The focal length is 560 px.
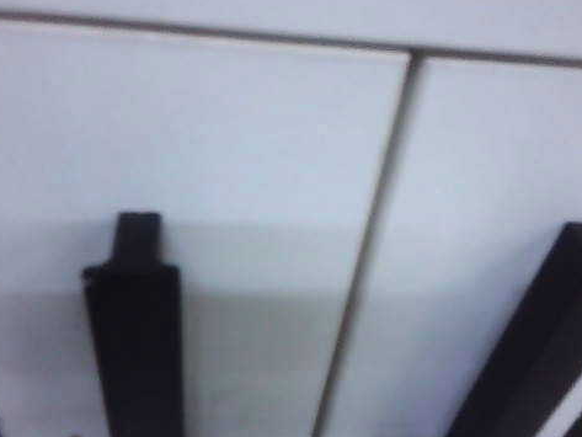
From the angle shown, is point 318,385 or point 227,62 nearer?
point 227,62

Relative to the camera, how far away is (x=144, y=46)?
0.078 m

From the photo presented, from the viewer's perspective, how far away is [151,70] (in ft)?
0.262

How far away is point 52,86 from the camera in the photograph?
0.267 feet

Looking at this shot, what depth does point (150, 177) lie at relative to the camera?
9.3 centimetres

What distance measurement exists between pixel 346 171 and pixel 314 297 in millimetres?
29

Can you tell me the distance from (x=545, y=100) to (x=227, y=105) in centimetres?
4.8

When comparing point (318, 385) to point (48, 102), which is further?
point (318, 385)

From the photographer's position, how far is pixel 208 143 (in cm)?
8.7

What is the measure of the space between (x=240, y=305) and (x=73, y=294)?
0.104 feet

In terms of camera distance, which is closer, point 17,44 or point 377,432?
point 17,44

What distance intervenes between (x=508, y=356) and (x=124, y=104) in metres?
0.086

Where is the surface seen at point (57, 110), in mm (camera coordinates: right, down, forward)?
(-34, -16, 83)

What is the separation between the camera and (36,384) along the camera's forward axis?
0.121m

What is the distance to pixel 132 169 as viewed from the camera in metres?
0.092

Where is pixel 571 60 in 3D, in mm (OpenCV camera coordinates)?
(41, -23, 83)

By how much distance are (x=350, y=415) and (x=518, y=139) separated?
77 millimetres

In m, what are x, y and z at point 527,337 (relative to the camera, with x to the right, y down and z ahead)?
(0.045, 0.023, 0.105)

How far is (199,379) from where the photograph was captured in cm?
12.6

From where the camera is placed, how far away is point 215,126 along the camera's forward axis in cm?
8.5
